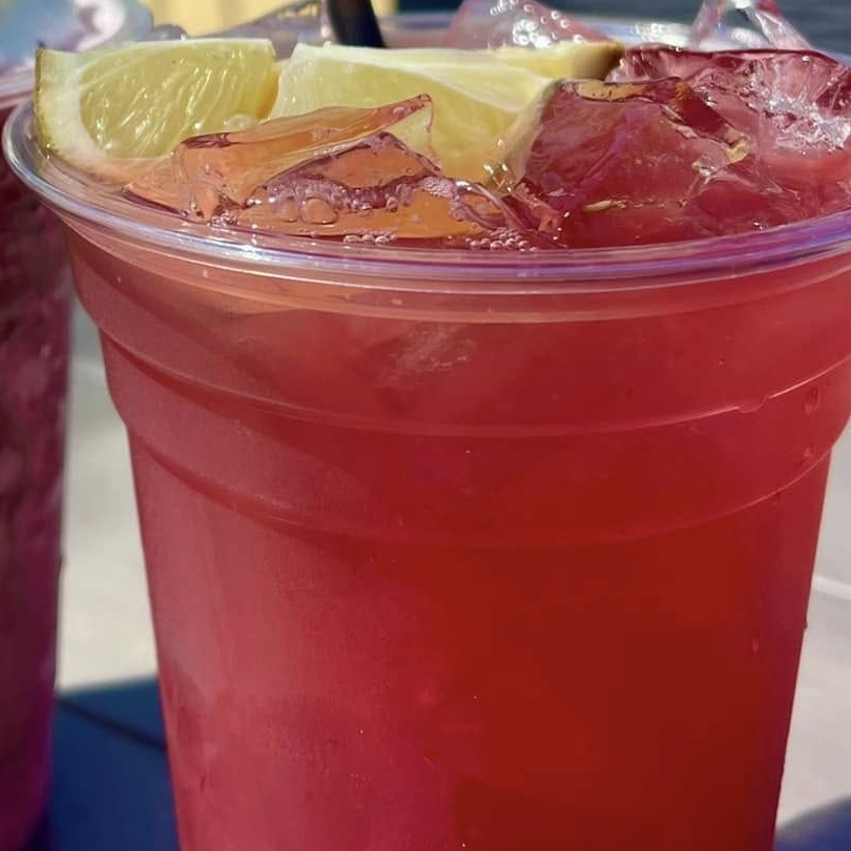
Measure the straight-line distance from the plastic cup rim near [496, 263] to the lemon wedge near [434, 74].
Options: 0.059 meters | 0.039 meters | 0.136 meters | 0.090 meters

0.039 meters

